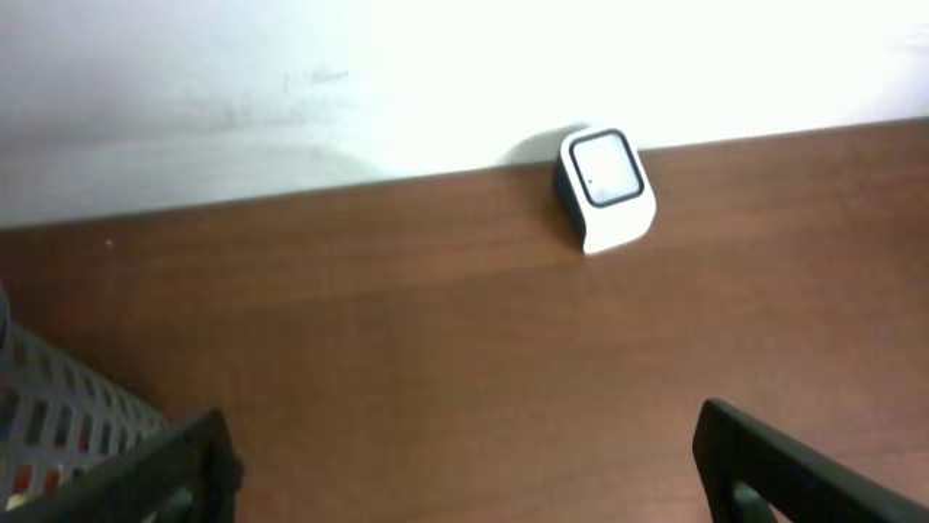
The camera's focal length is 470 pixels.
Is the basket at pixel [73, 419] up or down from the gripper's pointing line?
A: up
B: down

B

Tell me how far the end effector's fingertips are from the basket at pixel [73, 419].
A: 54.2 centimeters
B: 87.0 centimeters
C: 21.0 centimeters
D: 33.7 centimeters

D

